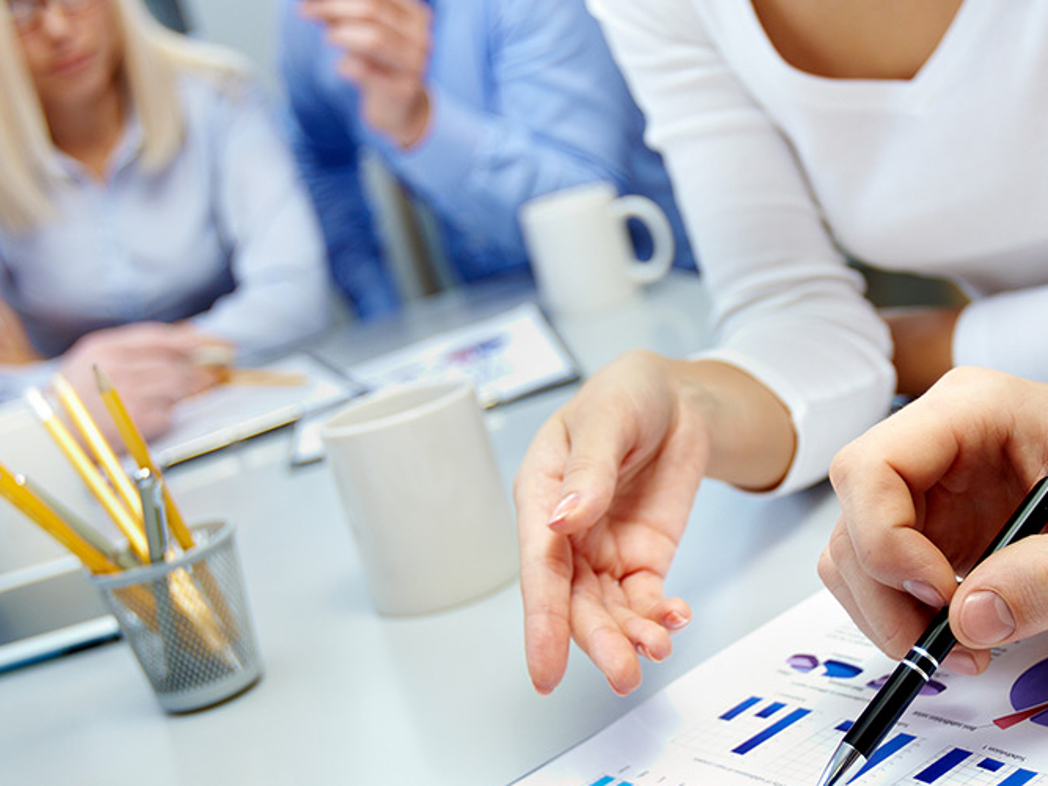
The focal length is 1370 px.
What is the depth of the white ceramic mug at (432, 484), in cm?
75.1
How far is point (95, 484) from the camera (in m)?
0.716
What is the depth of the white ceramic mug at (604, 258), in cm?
139.7
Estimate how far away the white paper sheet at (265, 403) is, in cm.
135.2
